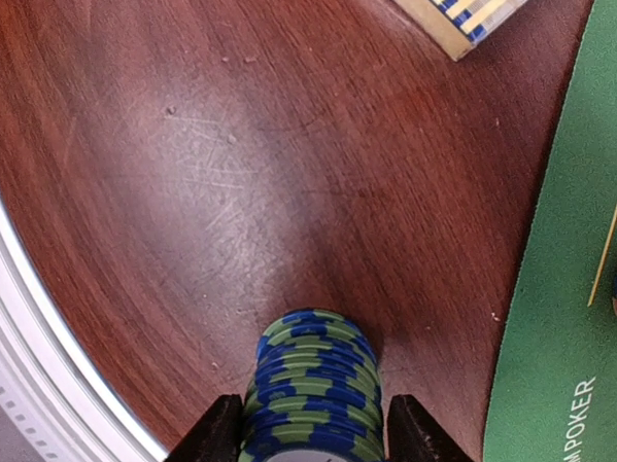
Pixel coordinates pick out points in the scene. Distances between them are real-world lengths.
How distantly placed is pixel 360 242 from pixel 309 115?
41mm

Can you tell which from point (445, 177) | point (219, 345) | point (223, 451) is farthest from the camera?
point (219, 345)

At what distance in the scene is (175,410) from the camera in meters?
0.131

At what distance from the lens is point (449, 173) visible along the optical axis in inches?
3.85

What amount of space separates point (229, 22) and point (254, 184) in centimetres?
5.3

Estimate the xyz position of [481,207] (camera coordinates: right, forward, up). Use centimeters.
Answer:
(5.3, 9.9, 0.7)

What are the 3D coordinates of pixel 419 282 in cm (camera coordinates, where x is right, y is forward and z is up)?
(3.5, 10.7, -1.6)

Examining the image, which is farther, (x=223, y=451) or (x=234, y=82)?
(x=234, y=82)

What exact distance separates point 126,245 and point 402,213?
96 millimetres

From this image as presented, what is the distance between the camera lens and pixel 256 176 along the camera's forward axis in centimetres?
10.5

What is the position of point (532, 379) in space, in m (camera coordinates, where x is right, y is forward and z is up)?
(0.086, 0.108, -0.058)

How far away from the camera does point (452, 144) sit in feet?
0.314

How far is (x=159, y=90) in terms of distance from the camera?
0.101 meters

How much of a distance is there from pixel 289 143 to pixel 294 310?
5.3cm

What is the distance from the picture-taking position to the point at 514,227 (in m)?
0.099

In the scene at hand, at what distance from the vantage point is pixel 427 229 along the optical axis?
0.102 metres

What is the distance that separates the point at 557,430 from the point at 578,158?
120mm

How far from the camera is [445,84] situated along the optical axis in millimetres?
92

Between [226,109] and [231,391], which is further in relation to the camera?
[231,391]

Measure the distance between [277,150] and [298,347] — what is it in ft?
0.189

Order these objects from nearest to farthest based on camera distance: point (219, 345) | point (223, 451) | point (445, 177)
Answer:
point (223, 451) → point (445, 177) → point (219, 345)

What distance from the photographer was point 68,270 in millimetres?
122
